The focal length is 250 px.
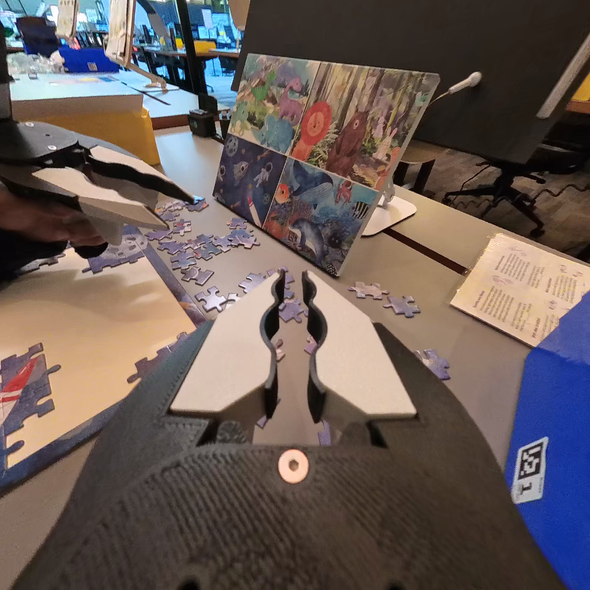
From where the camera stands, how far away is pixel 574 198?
7.074ft

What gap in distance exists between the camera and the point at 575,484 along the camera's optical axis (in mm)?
117

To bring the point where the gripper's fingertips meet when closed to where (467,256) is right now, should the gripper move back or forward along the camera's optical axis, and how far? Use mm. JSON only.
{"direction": "forward", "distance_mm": 215}

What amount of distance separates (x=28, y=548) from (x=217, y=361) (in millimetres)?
204

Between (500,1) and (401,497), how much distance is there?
1.224 feet

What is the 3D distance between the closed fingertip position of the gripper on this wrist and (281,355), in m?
0.119

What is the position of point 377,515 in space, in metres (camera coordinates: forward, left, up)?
(0.044, -0.015, -0.039)

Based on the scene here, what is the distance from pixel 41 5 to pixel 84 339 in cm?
661.9

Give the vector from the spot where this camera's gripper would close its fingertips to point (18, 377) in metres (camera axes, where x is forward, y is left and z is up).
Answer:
(0.069, 0.247, -0.088)

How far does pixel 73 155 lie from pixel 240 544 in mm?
322

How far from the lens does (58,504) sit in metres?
0.164

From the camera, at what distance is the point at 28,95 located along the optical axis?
0.406 metres

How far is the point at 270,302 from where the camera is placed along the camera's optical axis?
0.105 meters

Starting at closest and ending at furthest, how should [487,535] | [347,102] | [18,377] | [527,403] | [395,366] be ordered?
1. [487,535]
2. [395,366]
3. [527,403]
4. [18,377]
5. [347,102]

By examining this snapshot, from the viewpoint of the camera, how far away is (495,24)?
21.9 cm

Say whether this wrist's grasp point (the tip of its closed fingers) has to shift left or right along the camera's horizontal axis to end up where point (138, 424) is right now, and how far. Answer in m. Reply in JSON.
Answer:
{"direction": "left", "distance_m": 0.038}

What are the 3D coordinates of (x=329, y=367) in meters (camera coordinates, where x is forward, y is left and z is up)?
(0.076, -0.011, -0.022)

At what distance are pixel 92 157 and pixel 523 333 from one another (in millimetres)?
471

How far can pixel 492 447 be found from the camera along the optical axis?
0.638 ft

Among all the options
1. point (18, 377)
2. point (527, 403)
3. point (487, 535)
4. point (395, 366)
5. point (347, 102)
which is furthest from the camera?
point (347, 102)

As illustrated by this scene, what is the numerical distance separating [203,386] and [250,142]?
423 millimetres

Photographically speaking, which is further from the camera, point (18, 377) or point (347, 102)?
point (347, 102)

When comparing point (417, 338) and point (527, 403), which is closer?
point (527, 403)

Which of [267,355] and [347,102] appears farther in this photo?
[347,102]

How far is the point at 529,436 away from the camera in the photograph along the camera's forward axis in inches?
6.91

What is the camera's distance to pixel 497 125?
0.763 feet

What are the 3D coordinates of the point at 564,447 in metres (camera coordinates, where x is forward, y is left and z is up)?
(0.138, -0.150, -0.085)
